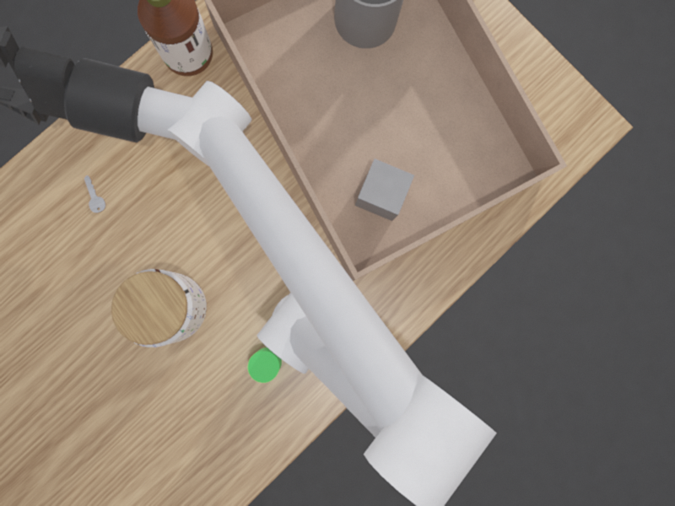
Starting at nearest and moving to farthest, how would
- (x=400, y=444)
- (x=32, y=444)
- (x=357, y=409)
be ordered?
(x=400, y=444)
(x=357, y=409)
(x=32, y=444)

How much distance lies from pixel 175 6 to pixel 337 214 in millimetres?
314

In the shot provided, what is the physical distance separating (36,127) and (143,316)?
134.7 cm

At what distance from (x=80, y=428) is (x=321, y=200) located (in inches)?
16.78

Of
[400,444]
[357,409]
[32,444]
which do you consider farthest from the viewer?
[32,444]

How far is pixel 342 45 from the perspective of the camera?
77.9 cm

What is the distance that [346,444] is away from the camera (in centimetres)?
165.0

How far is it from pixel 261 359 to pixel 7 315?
0.342m

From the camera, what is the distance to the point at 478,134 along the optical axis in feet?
2.545

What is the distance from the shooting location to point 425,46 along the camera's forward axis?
2.572ft

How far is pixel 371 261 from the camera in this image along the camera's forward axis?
753 mm

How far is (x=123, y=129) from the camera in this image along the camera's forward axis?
586 mm

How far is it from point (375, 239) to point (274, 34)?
31.4 centimetres

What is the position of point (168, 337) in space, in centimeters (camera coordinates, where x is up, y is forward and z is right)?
(-9.4, 62.6, -18.7)

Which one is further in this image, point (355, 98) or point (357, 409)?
point (355, 98)

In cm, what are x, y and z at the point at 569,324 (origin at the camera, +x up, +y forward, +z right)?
(-21.6, 171.1, 70.1)

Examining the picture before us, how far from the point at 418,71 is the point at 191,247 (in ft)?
1.282

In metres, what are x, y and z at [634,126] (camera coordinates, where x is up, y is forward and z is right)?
(0.397, 1.778, 0.933)

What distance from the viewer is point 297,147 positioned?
76.3cm

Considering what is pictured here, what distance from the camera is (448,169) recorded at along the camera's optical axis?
0.769m

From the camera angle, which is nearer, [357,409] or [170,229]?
[357,409]

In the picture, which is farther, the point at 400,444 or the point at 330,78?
the point at 330,78

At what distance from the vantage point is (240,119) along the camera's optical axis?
60.4 centimetres
